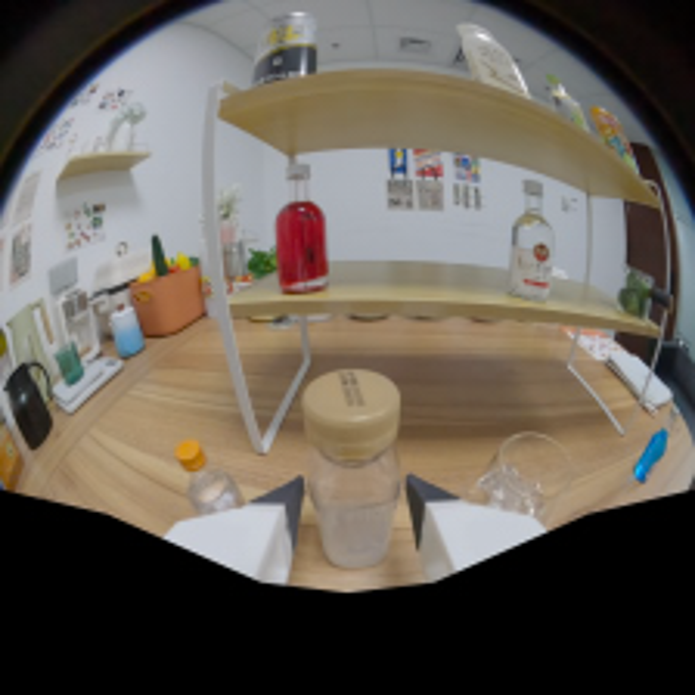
Which vertical direction in the frame gets the white bottle near (532, 259) over to the orange cap near (190, 451)?
[A] up
[B] down
Answer:
[B]
To get the red bottle near (299, 224) over to the orange cap near (190, 451), would it have to go right or left in the image?
[A] right
[B] left
Answer:
[B]
As seen in the frame, should the red bottle near (299, 224) be carried up or down to reach the orange cap near (190, 451)?
[A] down
[B] up
Answer:
[A]
In the photo, does the tan lid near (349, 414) lie right or left of the white bottle near (532, 259)?
[A] left
[B] right
Answer:
[A]
Assess: is the tan lid narrow enough for a finger spread of 1.5 centimeters?
[A] Yes
[B] No
Answer:
[B]
From the camera's viewpoint, does the tan lid sit closer or farther than the white bottle near (532, 259)?
[A] farther
[B] closer
Answer:
[B]
